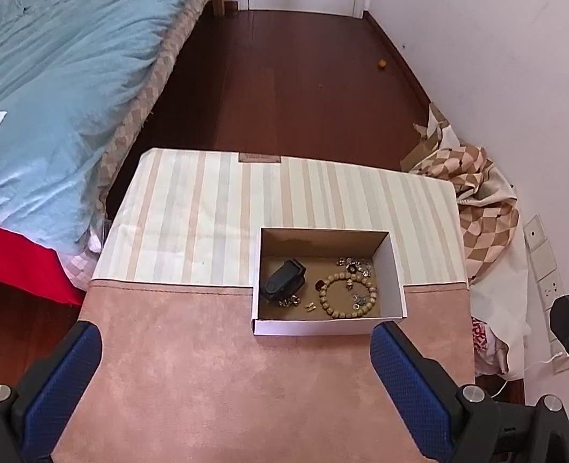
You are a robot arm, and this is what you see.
Quick one: depth of the shallow white cardboard box @ x=326, y=328 in m?
Answer: 0.384 metres
Quick one: depth of the point at x=1, y=163 in m?
Answer: 0.346 metres
Quick one: depth of the point at x=292, y=164 in m?
Answer: 0.575 metres
Quick one: depth of the point at x=133, y=84 in m?
Answer: 0.587 metres
Quick one: depth of the point at x=154, y=72 in m?
Answer: 0.735 metres
Quick one: depth of the point at x=194, y=144 in m?
Answer: 1.208 metres
Let me know the depth of the point at x=114, y=372. [m]
Answer: 0.357 metres
